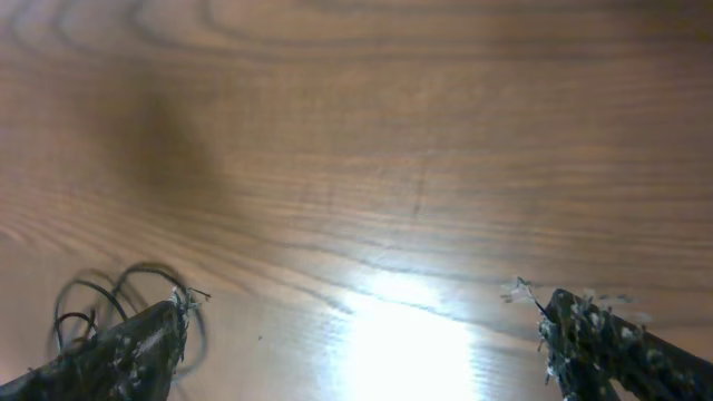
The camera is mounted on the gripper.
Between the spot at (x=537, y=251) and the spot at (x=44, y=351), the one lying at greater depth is the spot at (x=44, y=351).
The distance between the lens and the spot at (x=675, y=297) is 8 inches.
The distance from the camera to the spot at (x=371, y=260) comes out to 11 inches.
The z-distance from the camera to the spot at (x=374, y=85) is 10 inches.
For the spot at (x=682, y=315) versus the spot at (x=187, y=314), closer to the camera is the spot at (x=682, y=315).
